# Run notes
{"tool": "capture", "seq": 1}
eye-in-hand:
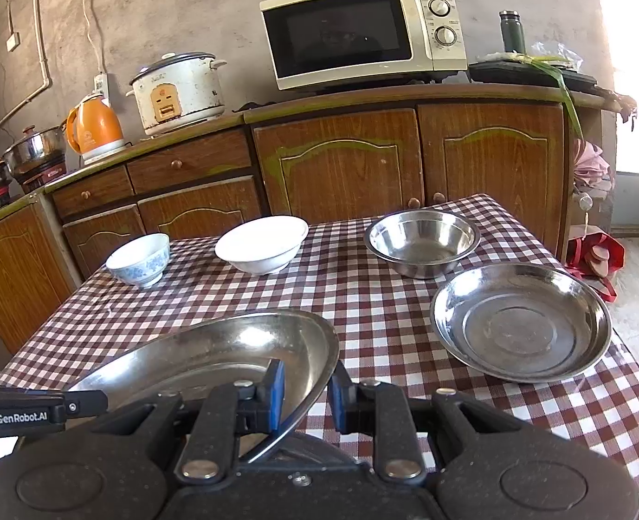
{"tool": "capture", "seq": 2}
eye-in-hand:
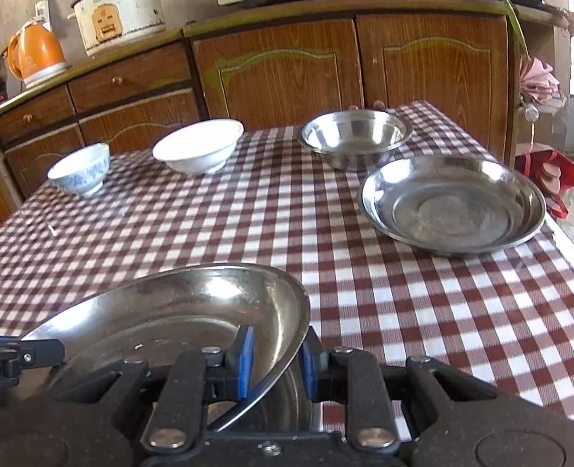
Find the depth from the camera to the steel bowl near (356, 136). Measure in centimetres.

54.8 cm

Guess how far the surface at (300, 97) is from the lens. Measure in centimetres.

78.6 cm

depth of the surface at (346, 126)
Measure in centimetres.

55.1 cm

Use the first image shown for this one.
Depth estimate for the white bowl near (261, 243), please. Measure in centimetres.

60.3 cm

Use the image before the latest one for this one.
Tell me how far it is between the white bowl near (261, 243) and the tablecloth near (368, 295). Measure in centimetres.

23.4 cm

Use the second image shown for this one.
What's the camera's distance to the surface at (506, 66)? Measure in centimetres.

66.6 cm

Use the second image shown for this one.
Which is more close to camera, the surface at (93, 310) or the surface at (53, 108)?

the surface at (93, 310)

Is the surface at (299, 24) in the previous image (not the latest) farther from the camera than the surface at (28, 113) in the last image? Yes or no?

no

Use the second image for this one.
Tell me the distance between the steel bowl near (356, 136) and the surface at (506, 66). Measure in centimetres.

50.2 cm

